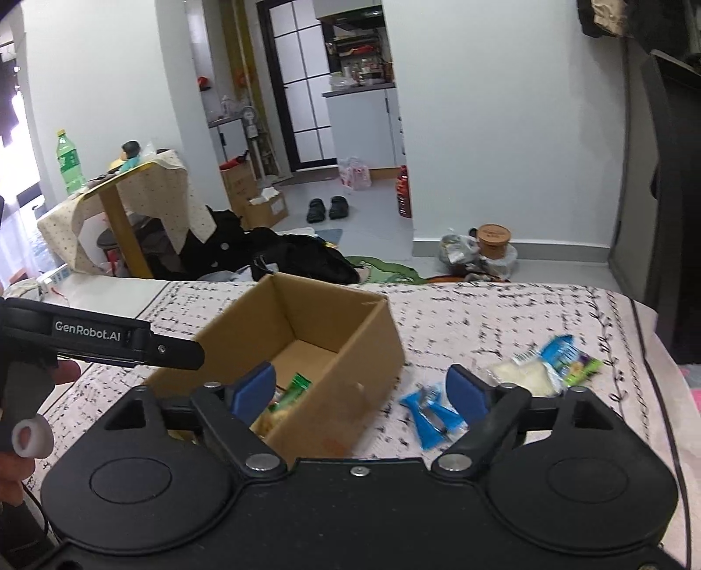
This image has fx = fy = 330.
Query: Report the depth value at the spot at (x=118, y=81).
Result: 117.9 centimeters
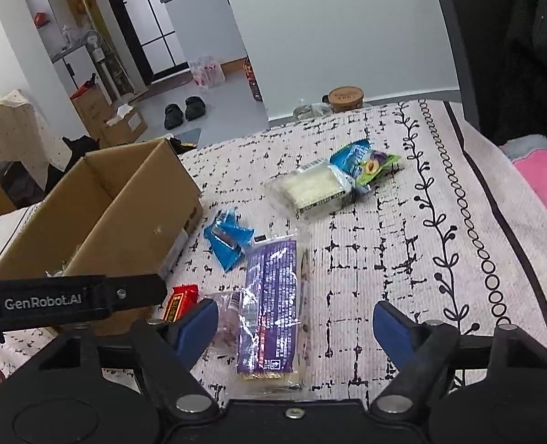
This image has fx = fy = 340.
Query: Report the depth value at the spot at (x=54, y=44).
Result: 231.1 centimeters
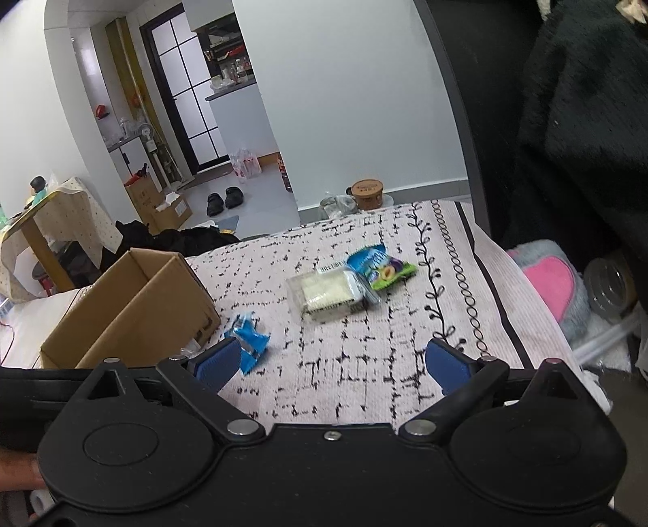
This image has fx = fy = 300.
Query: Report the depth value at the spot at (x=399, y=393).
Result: 20.4 centimeters
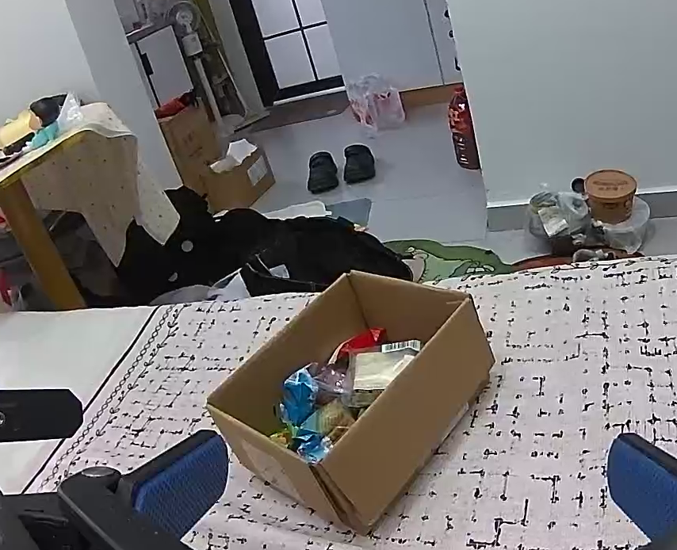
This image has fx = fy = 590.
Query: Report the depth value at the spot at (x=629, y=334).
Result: 51.1 centimeters
